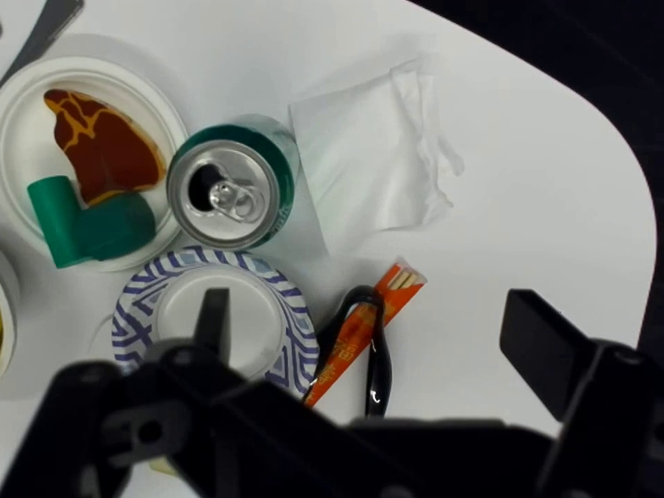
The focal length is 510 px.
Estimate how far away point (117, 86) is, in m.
0.342
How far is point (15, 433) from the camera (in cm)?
44.9
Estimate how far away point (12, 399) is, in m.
0.437
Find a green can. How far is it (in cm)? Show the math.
Pixel: (234, 170)
Endpoints: (216, 126), (257, 245)
Apparent size = √((257 − 216)² + (245 − 126)²) = 126 px
True size ≈ 6.1 cm
Distance = focal length × true size / apparent size = 510 × 6.1 / 126 = 24.7 cm
